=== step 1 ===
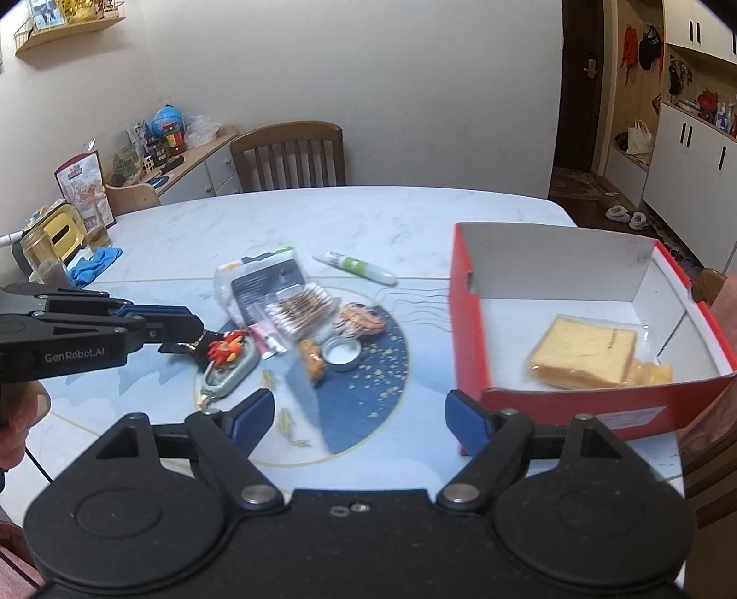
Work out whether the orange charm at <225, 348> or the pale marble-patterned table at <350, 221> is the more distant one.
the pale marble-patterned table
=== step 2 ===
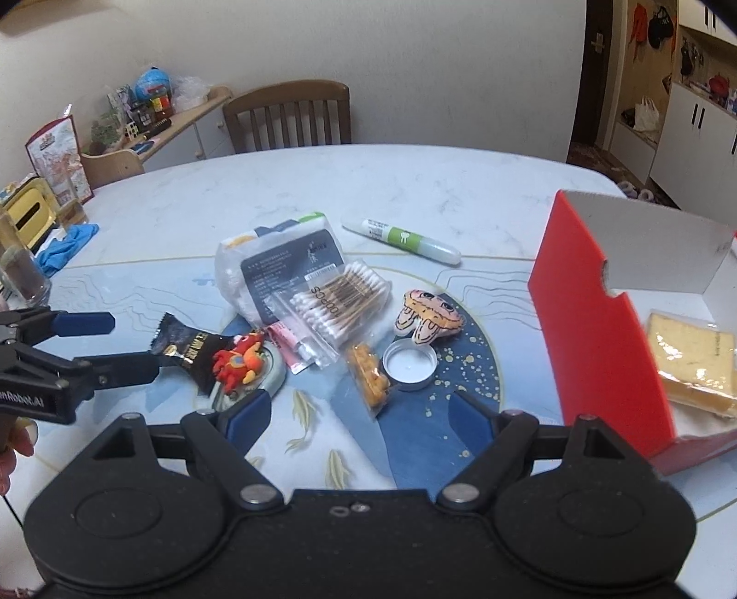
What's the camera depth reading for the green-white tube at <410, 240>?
about 34.2 cm
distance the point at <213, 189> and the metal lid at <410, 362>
about 45.0 cm
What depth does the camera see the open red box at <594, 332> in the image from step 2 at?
about 18.4 cm
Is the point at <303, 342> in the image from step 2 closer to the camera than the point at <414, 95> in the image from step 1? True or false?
true
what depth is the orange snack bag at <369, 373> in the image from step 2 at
about 24.4 cm
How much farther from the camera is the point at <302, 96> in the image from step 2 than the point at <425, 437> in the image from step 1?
67.8 cm
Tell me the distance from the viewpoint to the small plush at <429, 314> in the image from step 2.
about 26.1 cm
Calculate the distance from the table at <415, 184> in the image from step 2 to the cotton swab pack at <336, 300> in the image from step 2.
about 25.6 cm
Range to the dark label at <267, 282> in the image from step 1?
about 41.4 cm
